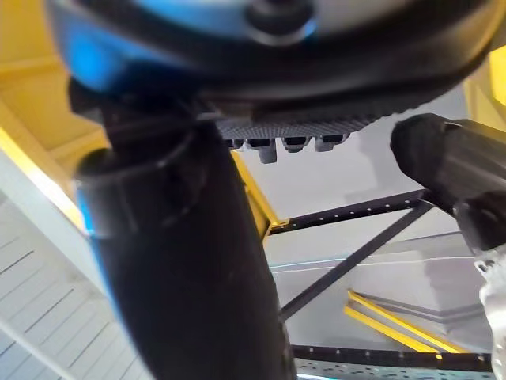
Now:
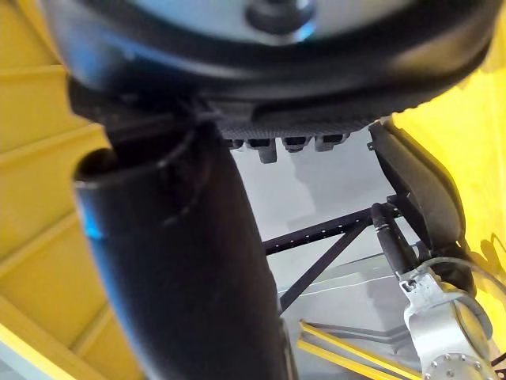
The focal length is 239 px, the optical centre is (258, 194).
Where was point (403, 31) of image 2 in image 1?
on the gripper
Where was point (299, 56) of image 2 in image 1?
on the gripper
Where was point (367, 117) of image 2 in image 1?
on the gripper
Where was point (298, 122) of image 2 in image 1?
on the gripper
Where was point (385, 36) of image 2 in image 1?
on the gripper
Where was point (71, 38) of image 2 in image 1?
on the gripper
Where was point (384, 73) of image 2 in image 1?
on the gripper
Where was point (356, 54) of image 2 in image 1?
on the gripper
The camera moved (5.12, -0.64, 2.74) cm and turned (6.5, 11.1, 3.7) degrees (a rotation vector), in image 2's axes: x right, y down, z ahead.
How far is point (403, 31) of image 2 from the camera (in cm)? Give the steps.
Match in image 1: it moves with the camera, so can't triangulate
Depth ≈ 4.4 cm
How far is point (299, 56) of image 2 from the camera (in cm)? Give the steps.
Match in image 1: it moves with the camera, so can't triangulate
Depth ≈ 4.7 cm
